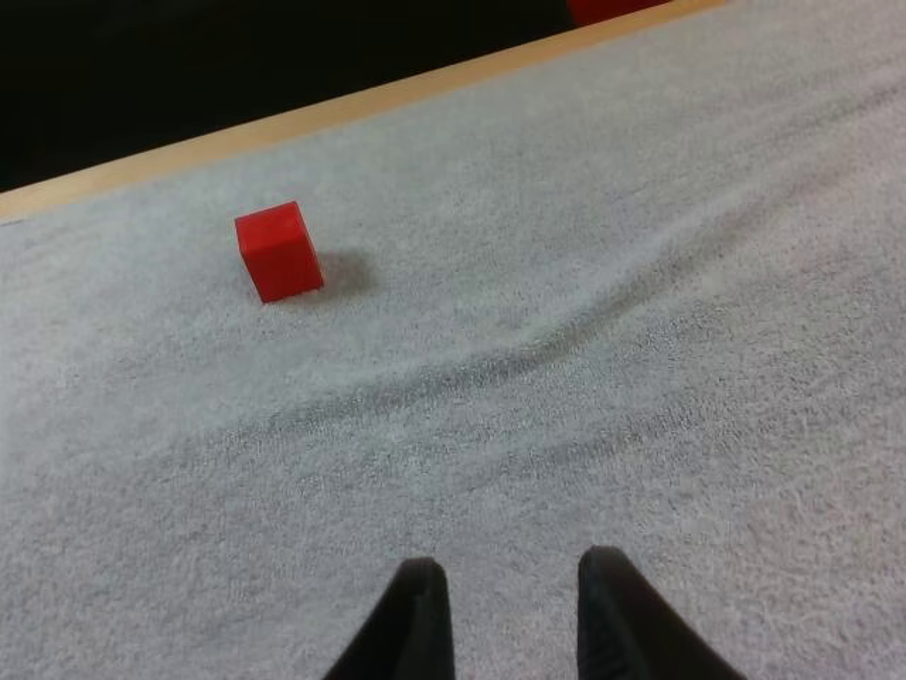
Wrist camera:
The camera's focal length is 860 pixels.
1. Teleop here, how wide is the red cube near [275, 244] so I can set the jaws in millimeters? Leave out the unit.
38
2. At what distance from the camera does the red cube near [275, 244] appear in millimeters? Leave out the unit.
491
